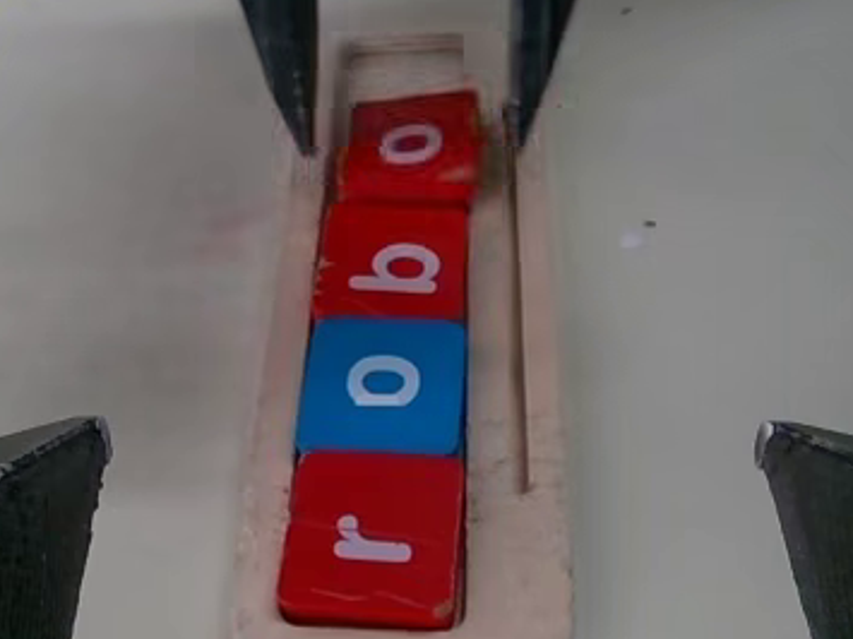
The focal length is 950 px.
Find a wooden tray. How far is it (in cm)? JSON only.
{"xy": [517, 628], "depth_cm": 15.5}
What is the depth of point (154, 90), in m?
0.243
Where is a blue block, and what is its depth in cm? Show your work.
Pixel: (383, 390)
Edge pixels: (304, 384), (465, 387)
Span in the image = √((465 − 304)² + (387 − 384)²) = 161 px
Real span ≈ 3.0 cm
Depth = focal length × real span / span in the image = 950 × 3.0 / 161 = 17.7 cm
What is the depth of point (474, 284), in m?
0.194
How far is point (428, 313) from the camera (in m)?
0.184
